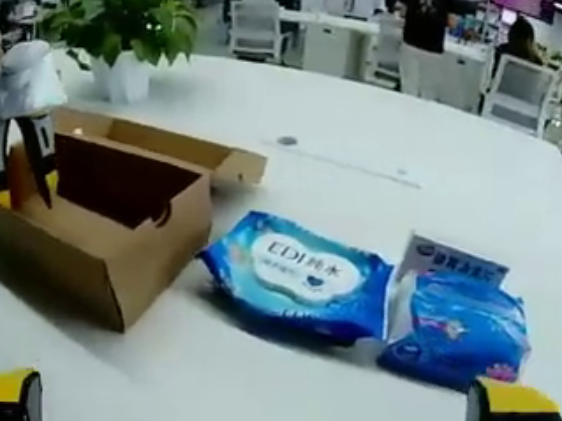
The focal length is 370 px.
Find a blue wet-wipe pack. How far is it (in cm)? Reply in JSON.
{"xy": [289, 277], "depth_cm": 33.4}
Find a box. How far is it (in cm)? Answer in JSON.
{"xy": [120, 192], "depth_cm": 44.0}
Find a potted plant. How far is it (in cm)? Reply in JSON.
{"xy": [124, 25], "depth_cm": 71.3}
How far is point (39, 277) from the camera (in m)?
0.343
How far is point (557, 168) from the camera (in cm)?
70.6
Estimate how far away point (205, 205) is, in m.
0.385
